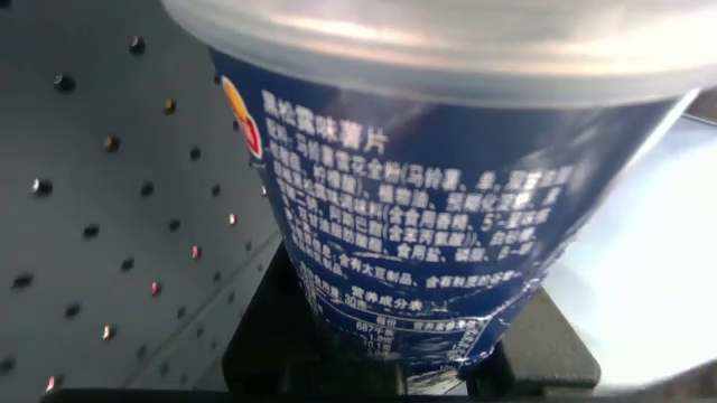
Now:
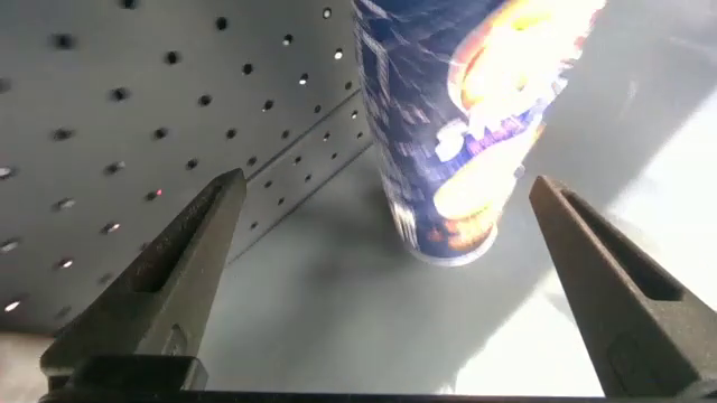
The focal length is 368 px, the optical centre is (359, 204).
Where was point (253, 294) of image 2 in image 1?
out of view
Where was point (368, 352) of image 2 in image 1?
out of view
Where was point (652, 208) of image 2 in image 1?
[564, 291]
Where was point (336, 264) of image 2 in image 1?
out of view
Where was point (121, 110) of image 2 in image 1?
[24, 298]
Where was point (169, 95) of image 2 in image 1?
[86, 269]
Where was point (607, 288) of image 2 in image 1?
on the gripper
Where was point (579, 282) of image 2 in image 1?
on the gripper
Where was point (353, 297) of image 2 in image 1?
out of view
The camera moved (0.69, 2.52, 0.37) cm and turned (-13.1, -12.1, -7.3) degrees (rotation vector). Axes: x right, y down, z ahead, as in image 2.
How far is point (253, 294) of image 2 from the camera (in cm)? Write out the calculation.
Same point in image 1: out of view, so can't triangulate
Estimated depth: about 24.3 cm
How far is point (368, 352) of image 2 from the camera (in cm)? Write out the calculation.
Same point in image 1: out of view, so can't triangulate
Estimated depth: about 21.9 cm
